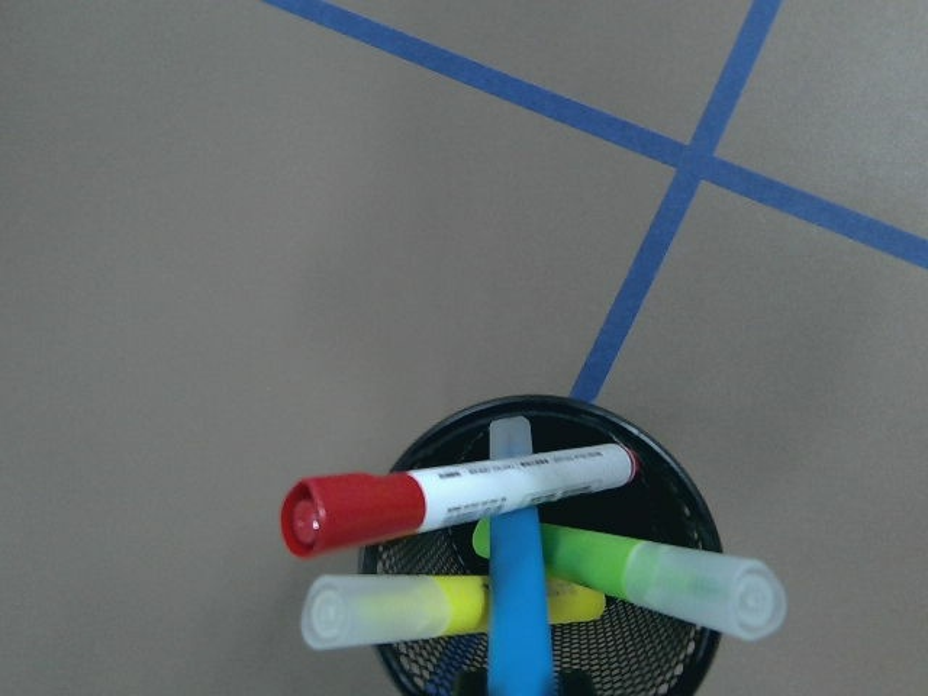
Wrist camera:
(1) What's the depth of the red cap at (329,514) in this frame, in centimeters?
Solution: 11.6 cm.
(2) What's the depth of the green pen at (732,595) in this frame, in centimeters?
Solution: 12.0 cm.
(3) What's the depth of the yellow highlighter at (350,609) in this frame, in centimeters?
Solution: 13.1 cm.
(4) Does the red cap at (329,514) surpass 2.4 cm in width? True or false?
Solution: False.
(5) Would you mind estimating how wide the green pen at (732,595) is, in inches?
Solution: 0.5 in.
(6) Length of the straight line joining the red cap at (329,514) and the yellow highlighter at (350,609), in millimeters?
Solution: 27 mm.
